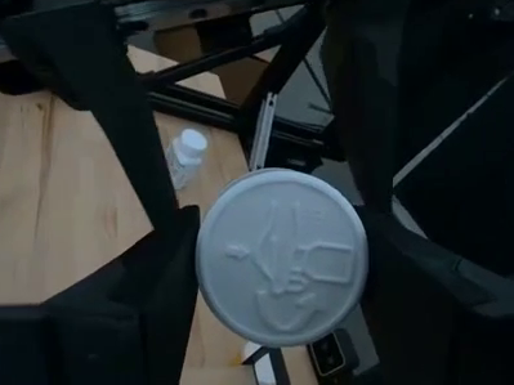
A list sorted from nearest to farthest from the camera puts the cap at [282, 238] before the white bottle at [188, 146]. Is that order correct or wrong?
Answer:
correct
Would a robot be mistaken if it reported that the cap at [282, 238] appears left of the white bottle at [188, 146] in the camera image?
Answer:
yes
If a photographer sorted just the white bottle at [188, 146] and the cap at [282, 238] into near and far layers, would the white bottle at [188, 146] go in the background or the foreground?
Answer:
the background
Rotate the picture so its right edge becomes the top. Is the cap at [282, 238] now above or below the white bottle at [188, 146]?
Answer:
above
